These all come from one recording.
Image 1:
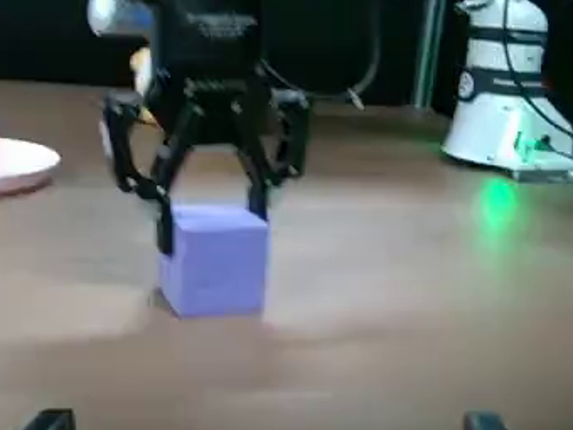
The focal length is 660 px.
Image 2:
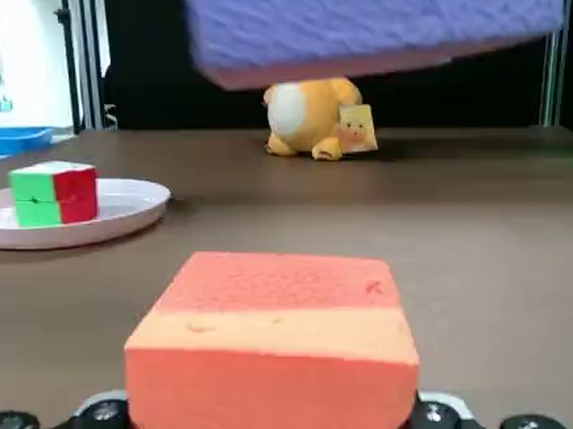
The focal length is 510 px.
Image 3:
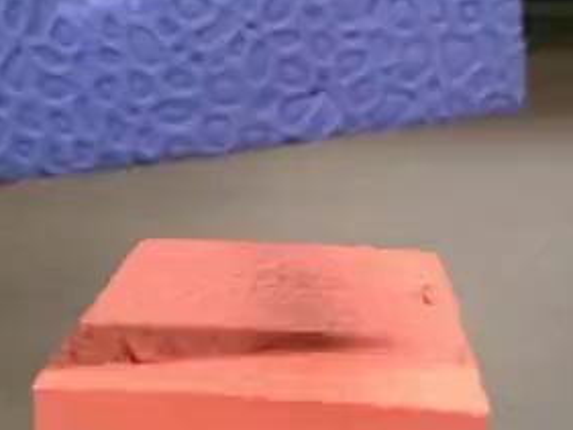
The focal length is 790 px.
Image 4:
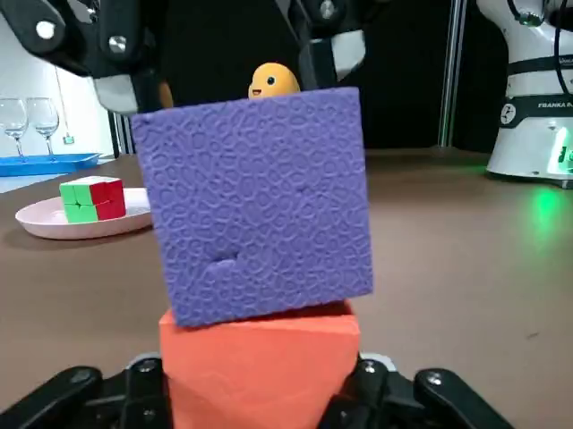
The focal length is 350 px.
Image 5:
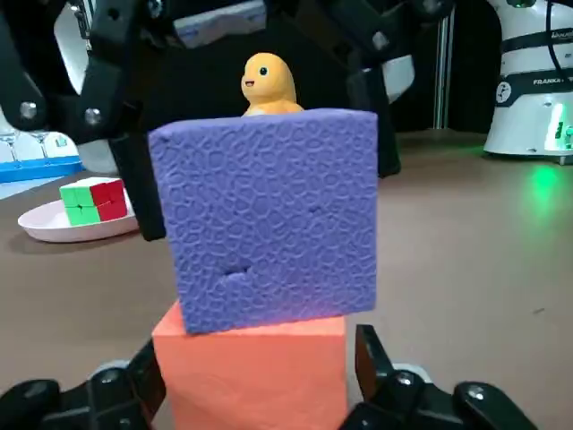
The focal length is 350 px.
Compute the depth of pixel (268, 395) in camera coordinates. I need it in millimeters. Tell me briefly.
Depth: 108 millimeters.

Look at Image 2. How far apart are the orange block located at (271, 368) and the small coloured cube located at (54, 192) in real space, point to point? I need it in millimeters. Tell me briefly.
384 millimeters

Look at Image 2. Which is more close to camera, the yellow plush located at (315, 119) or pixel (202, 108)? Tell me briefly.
Looks like the yellow plush located at (315, 119).

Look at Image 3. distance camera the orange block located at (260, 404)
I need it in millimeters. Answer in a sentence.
I'd say 101 millimeters.

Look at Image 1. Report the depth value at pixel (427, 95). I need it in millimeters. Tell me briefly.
Somewhere near 1660 millimeters.

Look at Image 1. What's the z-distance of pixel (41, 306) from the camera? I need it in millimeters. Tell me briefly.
Somewhere near 429 millimeters.

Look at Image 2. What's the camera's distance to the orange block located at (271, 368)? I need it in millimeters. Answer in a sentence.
I'd estimate 101 millimeters.

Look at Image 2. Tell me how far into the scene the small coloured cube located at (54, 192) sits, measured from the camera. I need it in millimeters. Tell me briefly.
431 millimeters.

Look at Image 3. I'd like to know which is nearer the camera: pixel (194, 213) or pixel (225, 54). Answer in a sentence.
That's pixel (225, 54).

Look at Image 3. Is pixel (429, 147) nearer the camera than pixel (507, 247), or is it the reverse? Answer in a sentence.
Pixel (507, 247) is closer.

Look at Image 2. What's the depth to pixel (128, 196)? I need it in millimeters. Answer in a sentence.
That's 526 millimeters.

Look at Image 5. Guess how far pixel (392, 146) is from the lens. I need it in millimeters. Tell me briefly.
Somewhere near 156 millimeters.

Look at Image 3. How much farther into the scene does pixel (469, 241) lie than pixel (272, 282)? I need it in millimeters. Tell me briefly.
Just about 187 millimeters.

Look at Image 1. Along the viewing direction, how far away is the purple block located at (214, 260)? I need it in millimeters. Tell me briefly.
Approximately 418 millimeters.

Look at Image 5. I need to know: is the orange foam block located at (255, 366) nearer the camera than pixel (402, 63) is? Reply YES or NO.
YES.

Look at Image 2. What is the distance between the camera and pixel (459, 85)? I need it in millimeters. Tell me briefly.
About 1262 millimeters.

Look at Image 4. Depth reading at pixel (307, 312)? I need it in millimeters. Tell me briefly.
Around 107 millimeters.

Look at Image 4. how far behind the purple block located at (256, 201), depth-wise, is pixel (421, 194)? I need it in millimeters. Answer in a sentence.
It's 468 millimeters farther away.

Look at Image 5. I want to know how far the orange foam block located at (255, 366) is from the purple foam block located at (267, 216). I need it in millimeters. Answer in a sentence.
I'd say 47 millimeters.

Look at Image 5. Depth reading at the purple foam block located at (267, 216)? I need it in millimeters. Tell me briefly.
About 93 millimeters.

